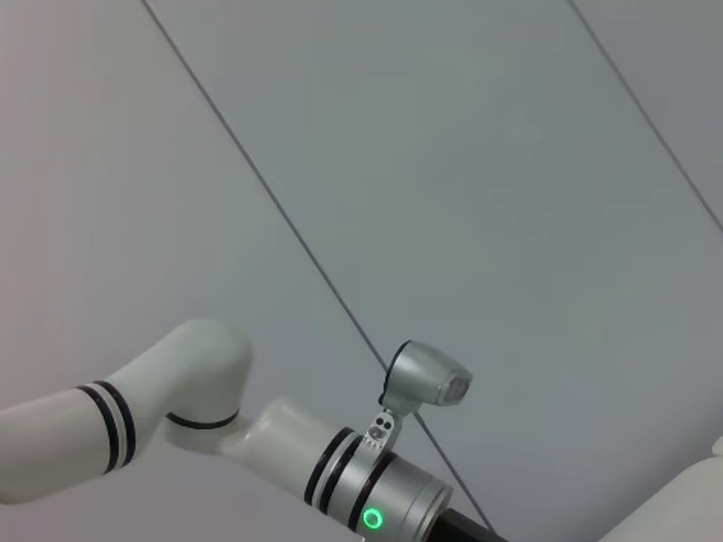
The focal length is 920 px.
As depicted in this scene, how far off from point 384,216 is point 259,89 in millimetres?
171

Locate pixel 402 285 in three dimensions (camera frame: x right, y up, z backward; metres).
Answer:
(0.040, -0.014, -0.896)

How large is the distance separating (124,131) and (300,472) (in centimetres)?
39.8

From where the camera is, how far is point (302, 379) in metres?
0.87

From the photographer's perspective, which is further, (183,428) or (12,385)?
(12,385)

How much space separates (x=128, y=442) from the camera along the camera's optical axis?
58.3 centimetres

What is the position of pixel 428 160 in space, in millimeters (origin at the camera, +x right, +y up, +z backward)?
(66, 110, -910)

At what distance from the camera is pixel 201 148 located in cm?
87.8

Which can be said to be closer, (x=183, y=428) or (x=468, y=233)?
(x=183, y=428)

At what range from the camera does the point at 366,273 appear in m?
0.89

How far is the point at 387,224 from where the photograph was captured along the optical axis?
899 millimetres

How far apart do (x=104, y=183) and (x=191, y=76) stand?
12.9 centimetres

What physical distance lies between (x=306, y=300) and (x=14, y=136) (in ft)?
0.98

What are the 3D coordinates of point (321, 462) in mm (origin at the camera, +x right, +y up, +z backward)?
(-26, -129, -629)

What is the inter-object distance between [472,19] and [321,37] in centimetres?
15.5

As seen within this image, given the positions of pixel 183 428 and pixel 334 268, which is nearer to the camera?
pixel 183 428

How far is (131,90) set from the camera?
2.862 ft

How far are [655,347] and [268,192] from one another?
421mm

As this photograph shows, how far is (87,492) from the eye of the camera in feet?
2.70

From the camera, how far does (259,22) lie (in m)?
0.89

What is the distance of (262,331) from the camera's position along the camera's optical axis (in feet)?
2.86
